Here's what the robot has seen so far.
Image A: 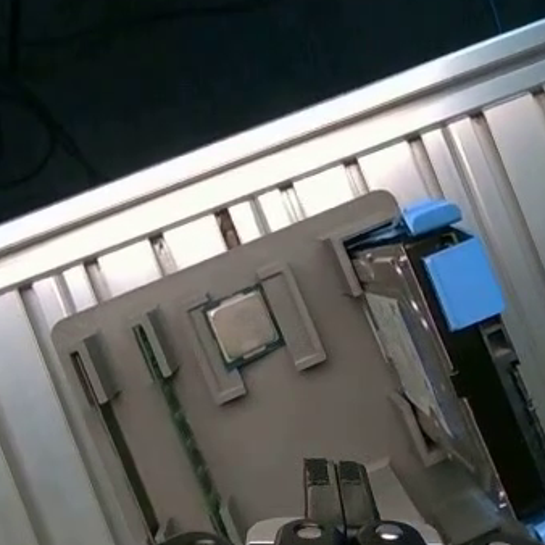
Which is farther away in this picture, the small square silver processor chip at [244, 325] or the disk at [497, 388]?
The small square silver processor chip
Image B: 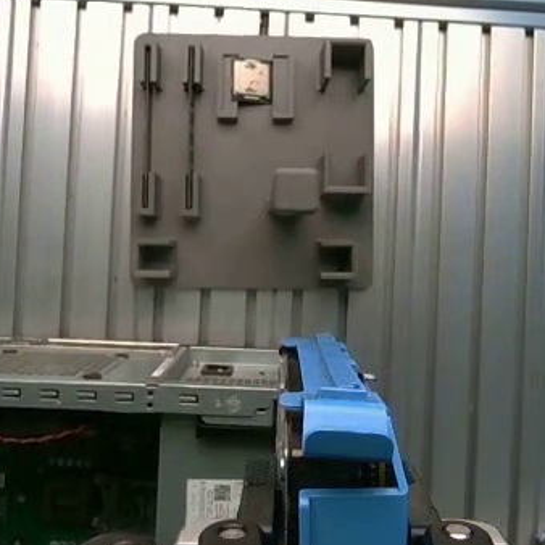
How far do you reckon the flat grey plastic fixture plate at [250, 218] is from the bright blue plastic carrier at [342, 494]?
~17.3 inches
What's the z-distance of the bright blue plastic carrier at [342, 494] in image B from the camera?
~4.5 inches
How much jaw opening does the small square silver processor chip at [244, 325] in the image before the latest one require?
~1.3 inches
